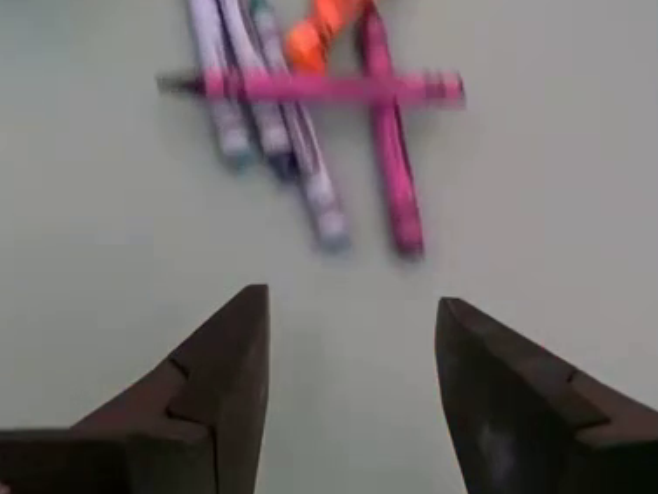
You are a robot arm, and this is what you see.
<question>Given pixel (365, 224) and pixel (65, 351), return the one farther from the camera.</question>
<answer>pixel (365, 224)</answer>
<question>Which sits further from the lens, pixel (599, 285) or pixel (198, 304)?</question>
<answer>pixel (599, 285)</answer>
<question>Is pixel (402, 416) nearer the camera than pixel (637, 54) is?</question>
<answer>yep</answer>
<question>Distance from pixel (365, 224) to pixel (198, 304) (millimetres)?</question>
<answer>about 56 mm</answer>
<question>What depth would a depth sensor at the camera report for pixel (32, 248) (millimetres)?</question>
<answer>about 152 mm</answer>
